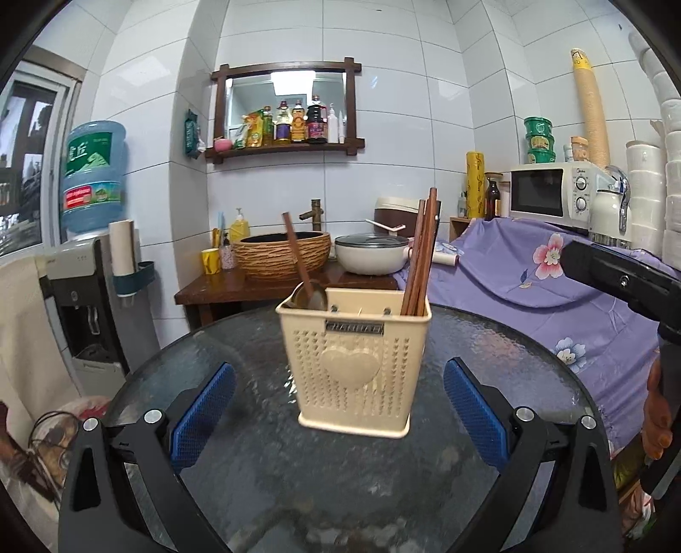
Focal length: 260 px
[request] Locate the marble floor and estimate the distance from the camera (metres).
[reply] I can't tell, because I don't see any marble floor.
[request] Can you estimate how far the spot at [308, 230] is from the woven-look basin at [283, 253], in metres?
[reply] 0.443 m
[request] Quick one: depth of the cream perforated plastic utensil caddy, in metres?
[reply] 0.237 m
